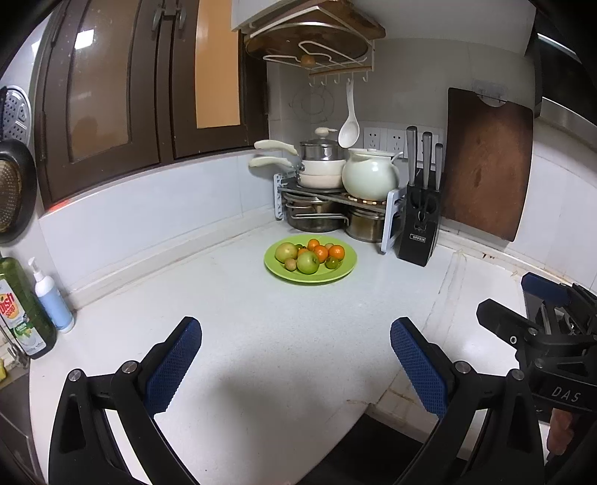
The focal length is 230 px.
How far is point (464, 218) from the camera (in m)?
0.527
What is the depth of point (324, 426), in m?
0.220
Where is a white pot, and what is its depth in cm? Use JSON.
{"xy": [369, 174], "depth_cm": 51.7}
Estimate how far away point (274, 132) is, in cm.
73.7
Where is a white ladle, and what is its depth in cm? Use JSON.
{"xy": [349, 132], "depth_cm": 60.0}
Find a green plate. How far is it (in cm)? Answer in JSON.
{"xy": [324, 275], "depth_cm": 48.3}
